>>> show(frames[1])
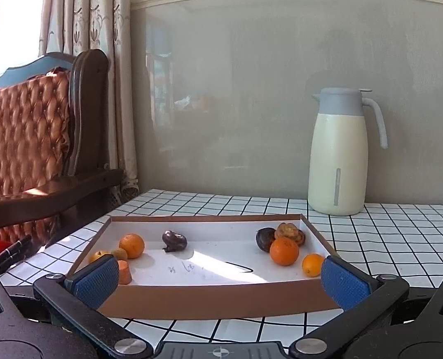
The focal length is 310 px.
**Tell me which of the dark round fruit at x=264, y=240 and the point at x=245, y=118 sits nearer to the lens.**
The dark round fruit at x=264, y=240.

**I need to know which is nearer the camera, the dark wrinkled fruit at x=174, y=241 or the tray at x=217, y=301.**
The tray.

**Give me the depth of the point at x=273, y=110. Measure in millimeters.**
753mm.

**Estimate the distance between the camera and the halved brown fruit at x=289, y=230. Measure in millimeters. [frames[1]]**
458mm.

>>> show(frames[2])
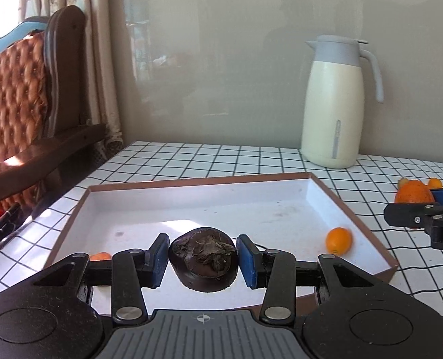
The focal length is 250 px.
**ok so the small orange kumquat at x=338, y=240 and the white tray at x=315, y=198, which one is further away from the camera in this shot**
The white tray.

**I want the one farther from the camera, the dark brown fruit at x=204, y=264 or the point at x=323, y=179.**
The point at x=323, y=179.

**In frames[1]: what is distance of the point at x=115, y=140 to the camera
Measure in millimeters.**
832mm.

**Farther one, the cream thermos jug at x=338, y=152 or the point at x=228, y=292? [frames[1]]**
The cream thermos jug at x=338, y=152.

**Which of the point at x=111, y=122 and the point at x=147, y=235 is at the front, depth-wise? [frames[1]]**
The point at x=147, y=235.

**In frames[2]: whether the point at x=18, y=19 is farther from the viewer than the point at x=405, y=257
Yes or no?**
Yes.

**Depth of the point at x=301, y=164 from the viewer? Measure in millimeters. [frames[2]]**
508mm.

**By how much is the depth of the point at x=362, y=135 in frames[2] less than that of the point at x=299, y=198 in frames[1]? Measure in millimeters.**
200mm.

